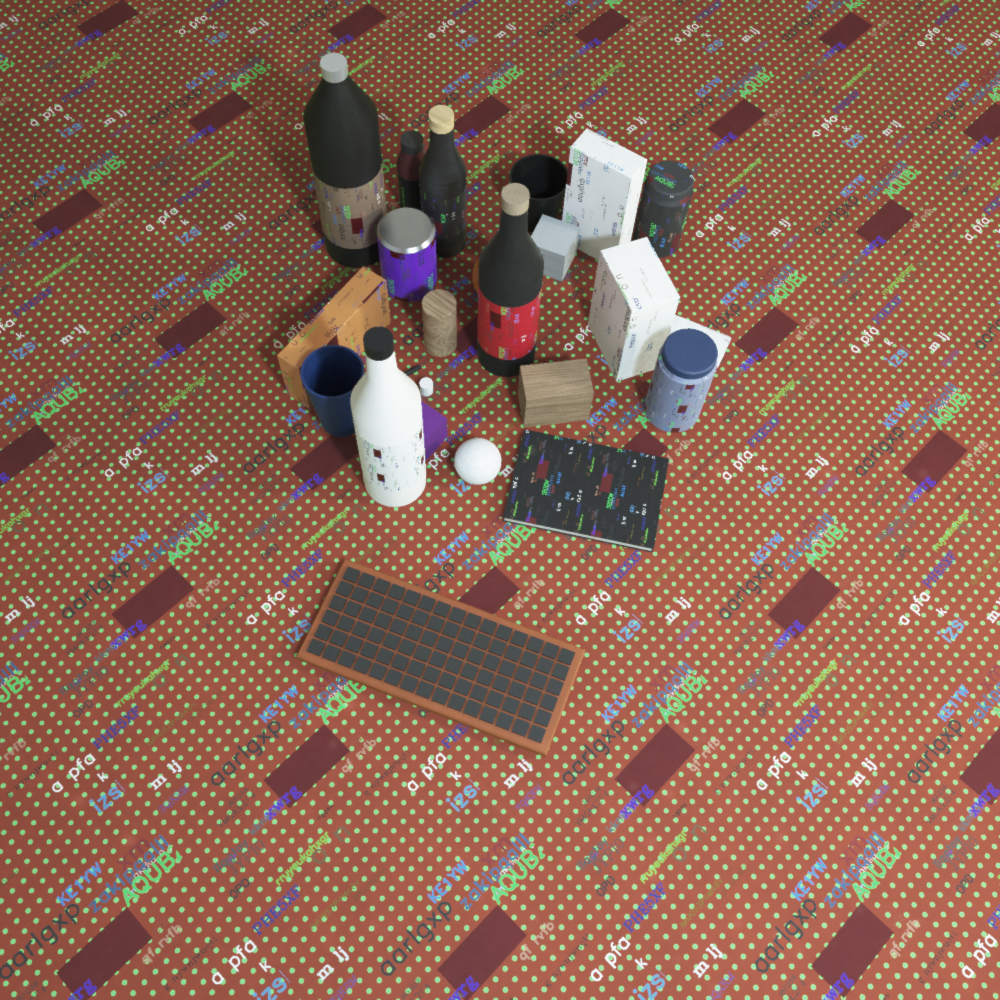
What is the direct line distance between the block located at [556, 245] and the book located at [587, 490]? Round it.
=> About 1 foot.
Given 8.8 feet, is the book located at [587, 490] nearer the camera than that? Return a boolean.
=> True
Please tell me the depth of the block located at [556, 245] as seen from the camera. Round it.
=> About 5 feet.
How far off is the box located at [631, 307] from whoever took this picture? Round it.
=> About 4 feet.
The jar located at [664, 206] — depth? Round it.
=> About 5 feet.
how far away is the spot at pixel [549, 704] from the camera in this shot
Round it.
=> About 4 feet.
Estimate the distance between the camera and the spot at pixel [467, 445]. Round it.
=> About 4 feet.
